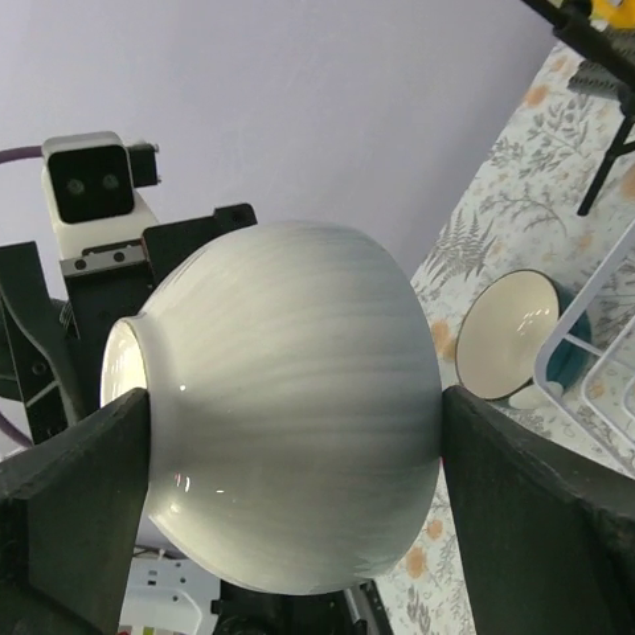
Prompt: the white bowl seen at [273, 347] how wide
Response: 7.3 cm

